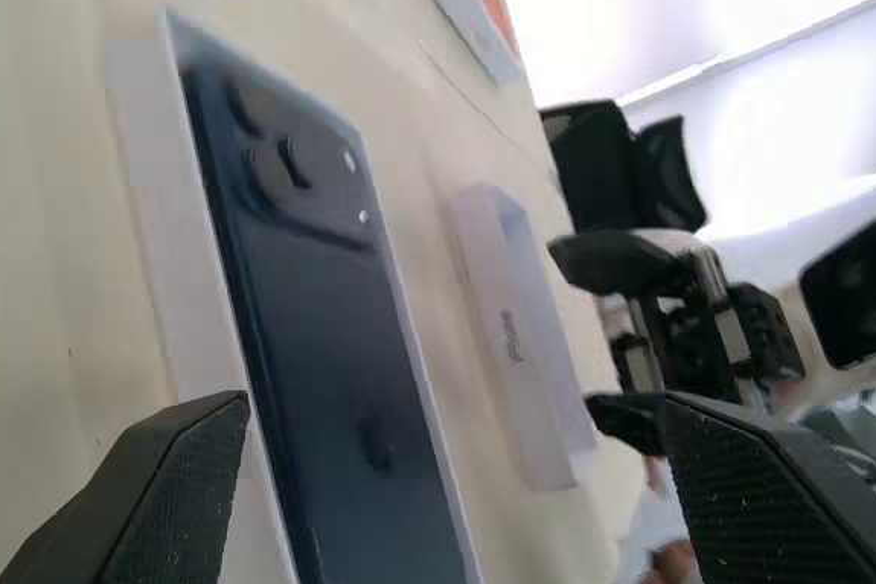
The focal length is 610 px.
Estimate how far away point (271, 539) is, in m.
0.120
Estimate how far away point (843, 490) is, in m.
0.065
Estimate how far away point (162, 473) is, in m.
0.069
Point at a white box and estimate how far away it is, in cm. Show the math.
Pixel: (521, 319)
Opposite edges: (483, 184), (572, 487)
Size in pixels = sqrt((572 - 483)^2 + (487 - 184)^2) = 316 px
Real size ≈ 18.7 cm
Depth = focal length * real size / size in pixels = 610 * 18.7 / 316 = 36.1 cm
